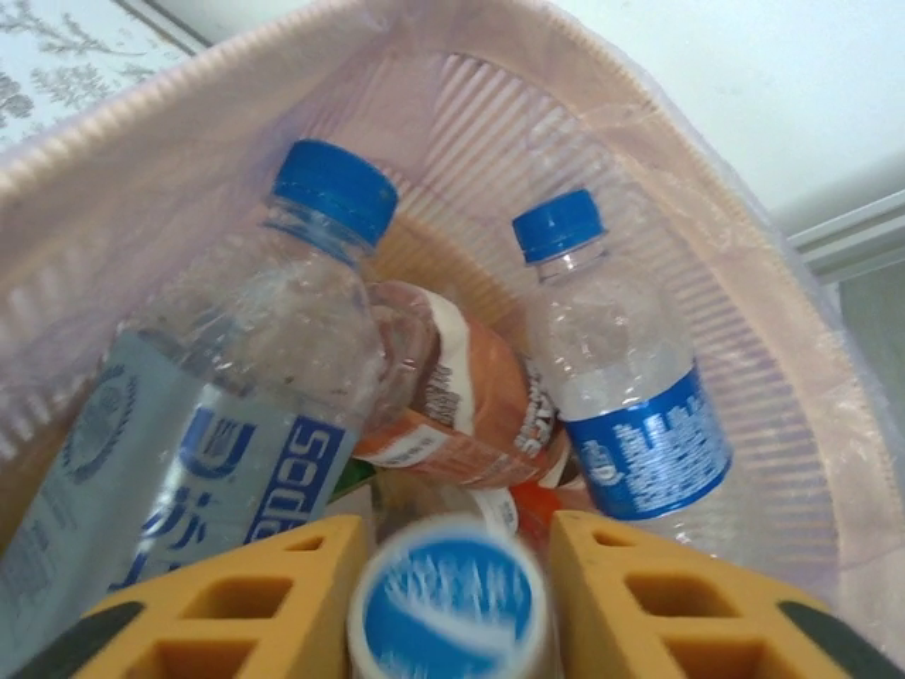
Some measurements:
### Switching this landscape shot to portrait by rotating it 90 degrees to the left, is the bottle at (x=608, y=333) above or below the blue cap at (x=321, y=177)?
above

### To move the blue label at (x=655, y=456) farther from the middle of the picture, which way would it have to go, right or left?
right

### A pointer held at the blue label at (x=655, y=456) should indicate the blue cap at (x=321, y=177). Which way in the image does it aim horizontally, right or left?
left

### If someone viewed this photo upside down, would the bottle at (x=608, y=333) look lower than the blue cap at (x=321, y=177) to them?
no

